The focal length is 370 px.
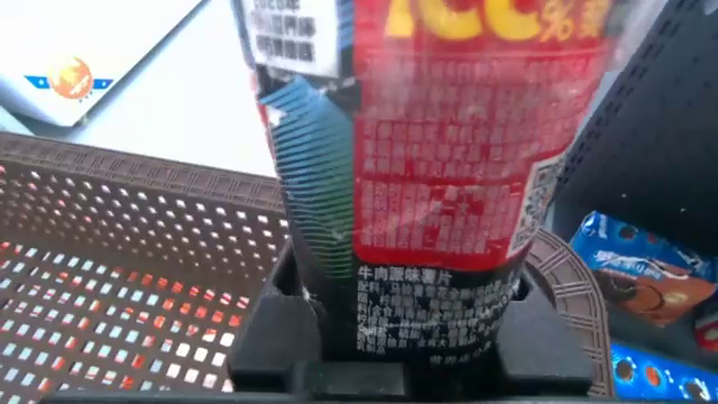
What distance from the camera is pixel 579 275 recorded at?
0.15 metres

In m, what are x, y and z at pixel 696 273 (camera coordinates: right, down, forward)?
(0.366, 0.074, 0.406)

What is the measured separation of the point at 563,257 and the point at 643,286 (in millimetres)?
357

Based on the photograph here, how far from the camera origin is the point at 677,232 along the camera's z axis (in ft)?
1.41

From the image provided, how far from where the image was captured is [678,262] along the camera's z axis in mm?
411

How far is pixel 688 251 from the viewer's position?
41.8 cm

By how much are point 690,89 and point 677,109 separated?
2.1cm

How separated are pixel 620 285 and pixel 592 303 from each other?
35.5 centimetres

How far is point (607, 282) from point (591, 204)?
0.321 ft

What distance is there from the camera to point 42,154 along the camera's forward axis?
188 millimetres

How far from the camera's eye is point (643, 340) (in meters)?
0.45

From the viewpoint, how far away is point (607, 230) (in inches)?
17.40

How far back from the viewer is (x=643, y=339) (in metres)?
0.45

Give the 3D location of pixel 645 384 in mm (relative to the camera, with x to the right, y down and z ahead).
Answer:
(282, 177, 368)

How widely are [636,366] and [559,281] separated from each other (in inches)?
13.02

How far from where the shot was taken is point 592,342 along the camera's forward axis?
13.7 centimetres

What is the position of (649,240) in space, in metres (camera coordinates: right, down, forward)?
(0.332, 0.041, 0.428)
